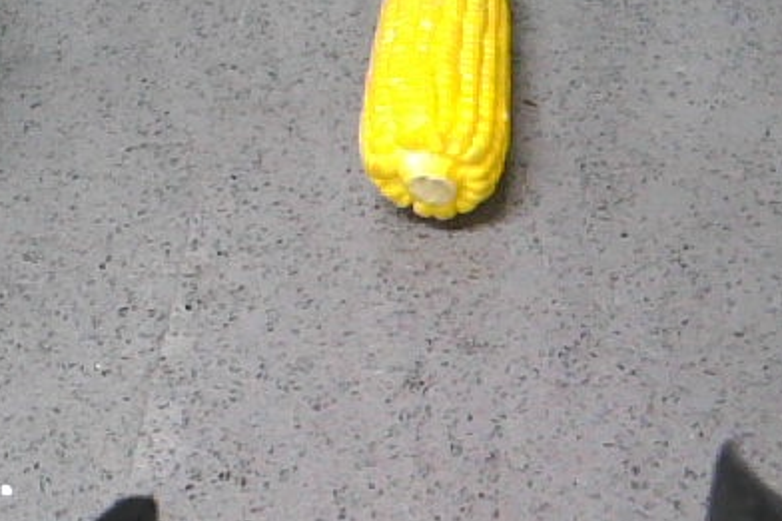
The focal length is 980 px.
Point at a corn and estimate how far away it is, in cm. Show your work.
Location: (435, 92)
Edge pixels: (372, 51), (509, 51)
Span in the image = 509 − 372 = 137 px
Real span ≈ 5.0 cm
Distance = focal length × real span / span in the image = 980 × 5.0 / 137 = 35.8 cm
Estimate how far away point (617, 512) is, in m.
0.282
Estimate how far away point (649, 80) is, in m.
0.392
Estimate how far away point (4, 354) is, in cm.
32.7
